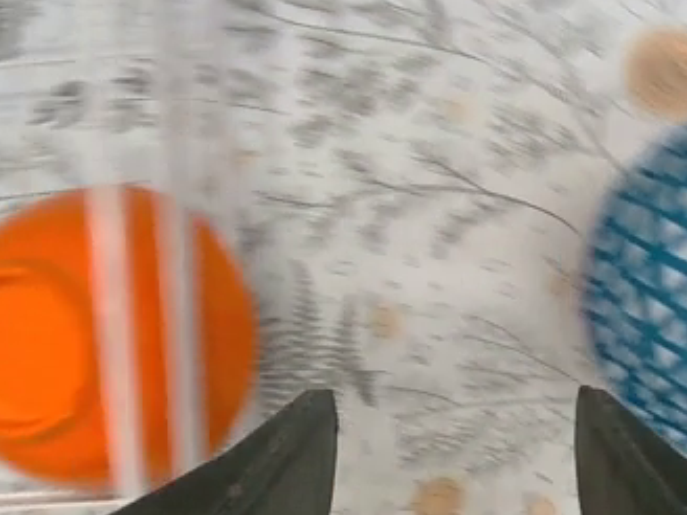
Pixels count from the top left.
To bring the tool in line with the orange bowl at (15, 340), nudge it left.
The camera is separated from the orange bowl by 26.0 centimeters.
